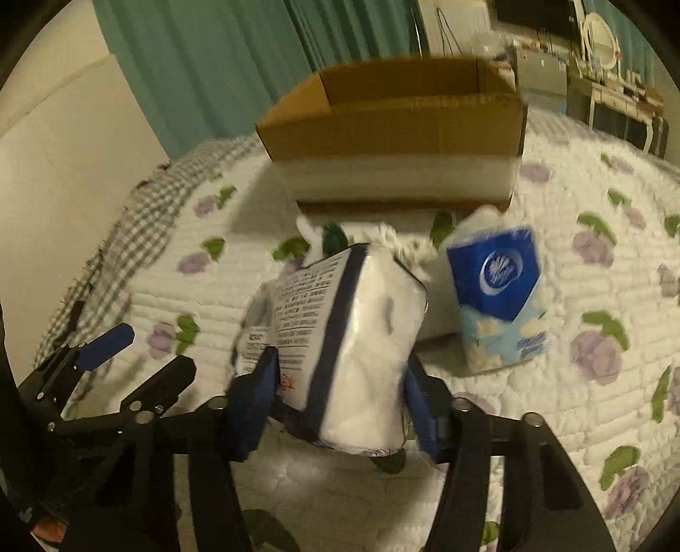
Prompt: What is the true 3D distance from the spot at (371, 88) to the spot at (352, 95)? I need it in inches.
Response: ~1.2 inches

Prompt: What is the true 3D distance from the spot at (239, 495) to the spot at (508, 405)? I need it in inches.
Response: ~7.0 inches

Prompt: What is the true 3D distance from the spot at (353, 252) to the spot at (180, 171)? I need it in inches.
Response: ~20.2 inches

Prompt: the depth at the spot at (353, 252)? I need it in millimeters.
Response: ~103 millimeters

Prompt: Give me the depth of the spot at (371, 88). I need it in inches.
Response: ~10.8 inches

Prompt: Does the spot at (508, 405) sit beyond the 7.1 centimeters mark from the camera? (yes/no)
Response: Yes

